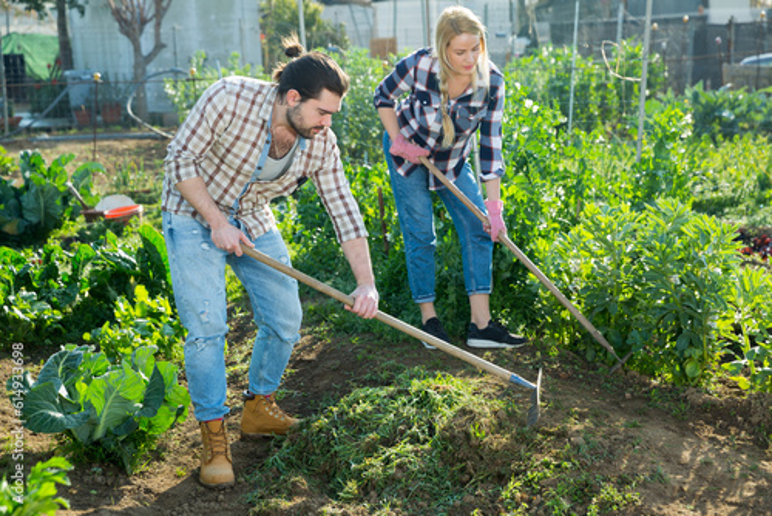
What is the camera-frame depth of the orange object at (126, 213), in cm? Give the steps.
Edge pixels: (104, 217), (143, 210)
Real span across the line of sight ≈ 32.3 cm
Span in pixels = sqrt((143 - 104)^2 + (217 - 210)^2) = 40 px
Focal length ≈ 750 px
Distance from the camera = focal length * real span / span in pixels = 750 * 32.3 / 40 = 605.6 cm
